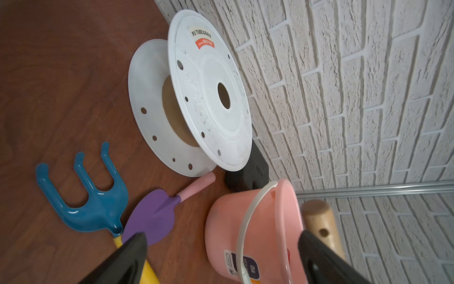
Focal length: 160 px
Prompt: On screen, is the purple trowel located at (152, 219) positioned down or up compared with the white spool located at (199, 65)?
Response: down

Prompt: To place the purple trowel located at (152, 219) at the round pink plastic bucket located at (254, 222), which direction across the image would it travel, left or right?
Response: right

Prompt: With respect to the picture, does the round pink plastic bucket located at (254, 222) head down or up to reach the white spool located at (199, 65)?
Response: up

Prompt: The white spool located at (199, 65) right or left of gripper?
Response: left

